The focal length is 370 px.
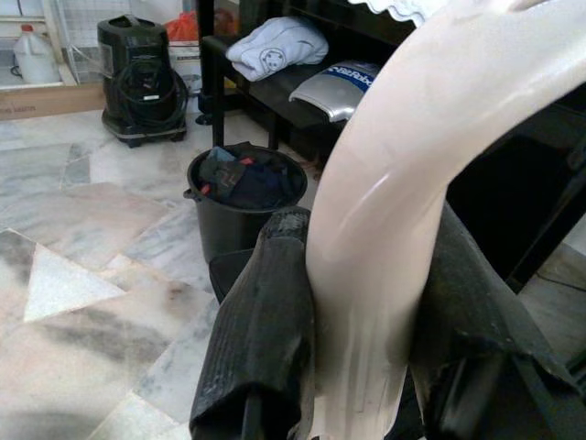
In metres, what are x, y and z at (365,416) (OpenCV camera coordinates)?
(0.015, 0.043, 0.079)

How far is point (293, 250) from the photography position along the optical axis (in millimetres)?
67

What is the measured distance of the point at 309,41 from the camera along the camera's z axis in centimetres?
95.6

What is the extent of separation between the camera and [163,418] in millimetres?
713

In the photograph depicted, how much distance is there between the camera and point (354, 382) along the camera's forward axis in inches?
2.89

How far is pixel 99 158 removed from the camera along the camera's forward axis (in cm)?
133.0

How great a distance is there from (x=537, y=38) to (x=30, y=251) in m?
1.17

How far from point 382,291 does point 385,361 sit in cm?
1.9

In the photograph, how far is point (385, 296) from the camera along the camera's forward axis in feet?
0.20

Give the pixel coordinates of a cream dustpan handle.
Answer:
(404,183)

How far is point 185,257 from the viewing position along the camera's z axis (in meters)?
1.02

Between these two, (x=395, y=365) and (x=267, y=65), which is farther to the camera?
(x=267, y=65)

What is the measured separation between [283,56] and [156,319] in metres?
0.70

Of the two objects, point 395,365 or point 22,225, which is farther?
point 22,225

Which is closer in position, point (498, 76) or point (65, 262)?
point (498, 76)

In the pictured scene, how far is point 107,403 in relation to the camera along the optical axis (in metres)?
0.72

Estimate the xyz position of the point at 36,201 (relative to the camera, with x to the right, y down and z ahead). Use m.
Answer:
(-0.775, -0.041, 1.115)

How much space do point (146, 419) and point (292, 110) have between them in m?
0.71
